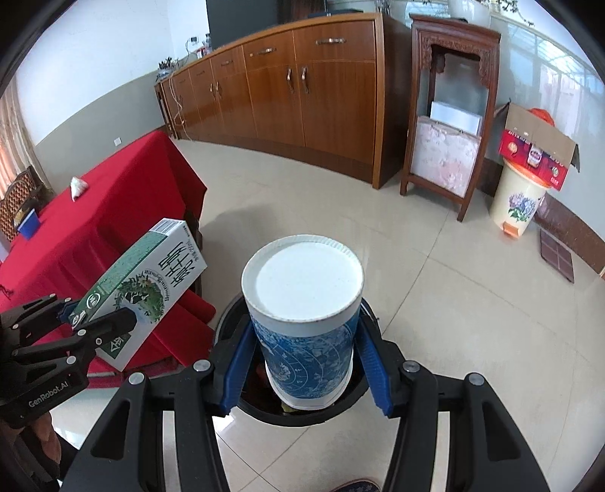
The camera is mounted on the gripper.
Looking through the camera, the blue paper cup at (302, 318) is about 3.3 inches away.
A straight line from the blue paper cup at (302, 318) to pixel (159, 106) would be 128.3 inches long.
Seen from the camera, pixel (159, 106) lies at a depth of 77.4 inches.
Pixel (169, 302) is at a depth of 6.5 inches.
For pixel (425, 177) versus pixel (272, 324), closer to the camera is pixel (272, 324).
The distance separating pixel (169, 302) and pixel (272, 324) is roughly 5.0 inches.
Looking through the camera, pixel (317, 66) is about 28.1 inches away.
